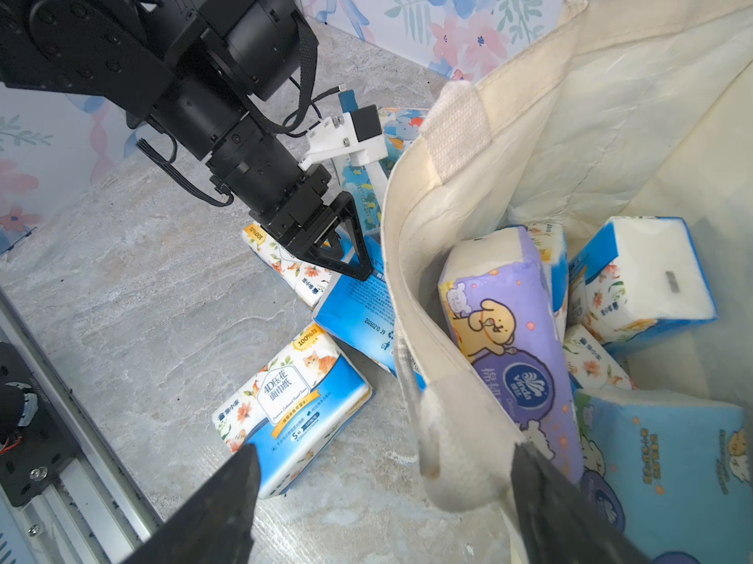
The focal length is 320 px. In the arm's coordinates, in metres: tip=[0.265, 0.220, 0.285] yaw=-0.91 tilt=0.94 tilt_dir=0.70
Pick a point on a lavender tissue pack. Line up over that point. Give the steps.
Lavender tissue pack: pixel (493, 286)
Going straight down, the gripper lands at: (407, 458)
Error right in the image ≈ 0.051 m
Error up in the image ≈ 0.080 m
Image right, in the arm's axes = (cos(yaw), sin(yaw)) = (cos(-0.91), sin(-0.91)) = (0.614, -0.790)
Image up, in the arm's axes = (-sin(yaw), cos(yaw)) = (0.790, 0.614)
Move = error right * image right + error up * image up = 0.051 * (0.614, -0.790) + 0.080 * (0.790, 0.614) = (0.095, 0.009) m
New position = tip + move = (0.265, 0.220) + (0.095, 0.009) = (0.360, 0.229) m
Length of the move = sqrt(0.095^2 + 0.009^2) = 0.095 m
Lined up already (within 0.02 m)? 0.095 >= 0.02, so no
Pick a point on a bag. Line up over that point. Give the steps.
Bag: pixel (675, 108)
Going straight down, the gripper lands at: (407, 458)
Error right in the image ≈ 0.197 m
Error up in the image ≈ 0.211 m
Image right, in the arm's axes = (cos(yaw), sin(yaw)) = (cos(-0.91), sin(-0.91)) = (0.614, -0.790)
Image up, in the arm's axes = (-sin(yaw), cos(yaw)) = (0.790, 0.614)
Move = error right * image right + error up * image up = 0.197 * (0.614, -0.790) + 0.211 * (0.790, 0.614) = (0.288, -0.026) m
New position = tip + move = (0.265, 0.220) + (0.288, -0.026) = (0.553, 0.194) m
Length of the move = sqrt(0.288^2 + (-0.026)^2) = 0.289 m
Lined up already (within 0.02 m)? 0.289 >= 0.02, so no
